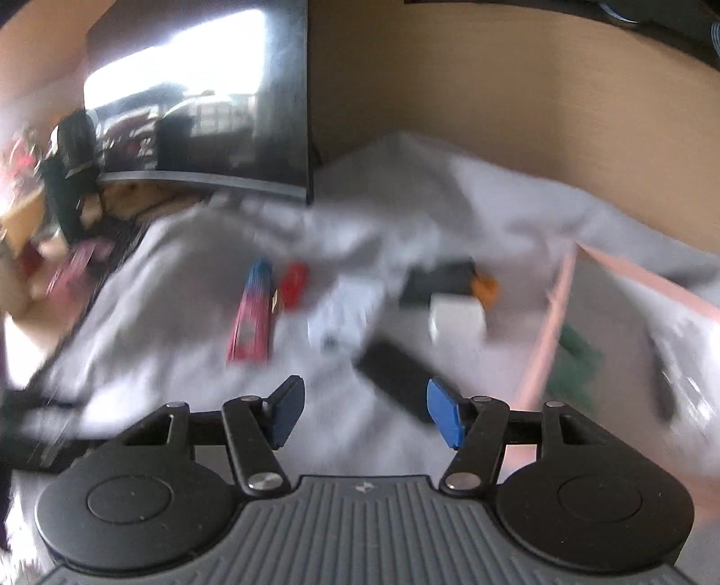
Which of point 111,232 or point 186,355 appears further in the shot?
point 111,232

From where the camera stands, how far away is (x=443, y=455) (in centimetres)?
20.9

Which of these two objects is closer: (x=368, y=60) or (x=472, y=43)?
(x=472, y=43)

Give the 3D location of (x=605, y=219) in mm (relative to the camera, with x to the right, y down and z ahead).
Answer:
(210, -74, 232)

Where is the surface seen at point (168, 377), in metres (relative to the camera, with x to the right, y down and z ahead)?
(-0.180, 0.067, 0.264)

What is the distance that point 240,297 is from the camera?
0.33m

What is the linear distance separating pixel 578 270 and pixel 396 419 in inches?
8.48

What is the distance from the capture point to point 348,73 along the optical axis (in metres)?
0.35

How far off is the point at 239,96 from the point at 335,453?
353 millimetres

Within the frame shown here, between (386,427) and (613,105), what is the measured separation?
0.36 m

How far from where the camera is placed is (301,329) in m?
0.30

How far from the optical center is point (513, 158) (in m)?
0.31

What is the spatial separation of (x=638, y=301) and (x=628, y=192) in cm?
11.4

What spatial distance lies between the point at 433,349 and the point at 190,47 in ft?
1.52

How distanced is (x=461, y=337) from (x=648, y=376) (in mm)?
192

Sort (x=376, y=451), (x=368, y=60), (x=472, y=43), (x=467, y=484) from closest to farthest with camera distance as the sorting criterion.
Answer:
(x=467, y=484) < (x=376, y=451) < (x=472, y=43) < (x=368, y=60)

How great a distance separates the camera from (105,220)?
0.45 metres

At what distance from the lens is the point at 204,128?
1.136ft

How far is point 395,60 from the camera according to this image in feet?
1.02

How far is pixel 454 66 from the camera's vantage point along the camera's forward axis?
0.928ft

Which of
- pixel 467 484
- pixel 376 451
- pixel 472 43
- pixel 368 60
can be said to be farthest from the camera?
pixel 368 60

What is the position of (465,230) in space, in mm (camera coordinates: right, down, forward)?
(99, -73, 313)
